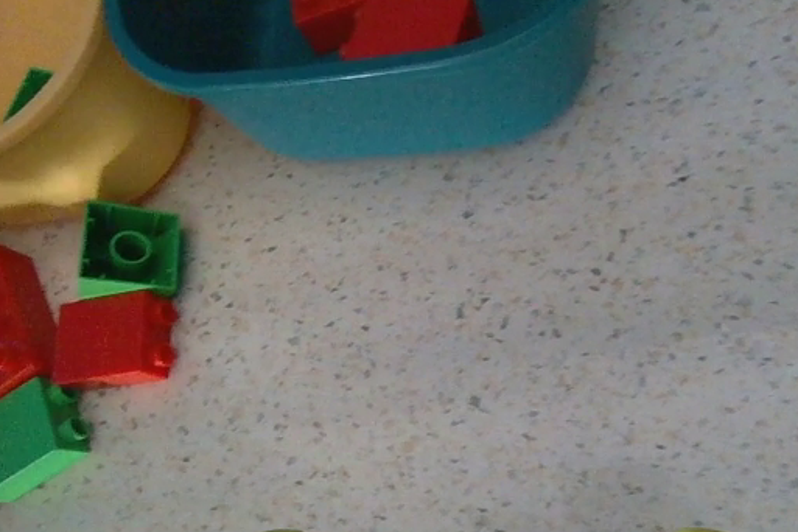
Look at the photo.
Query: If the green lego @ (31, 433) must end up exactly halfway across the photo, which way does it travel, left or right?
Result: right
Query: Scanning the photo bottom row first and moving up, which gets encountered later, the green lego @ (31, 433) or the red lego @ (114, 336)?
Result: the red lego
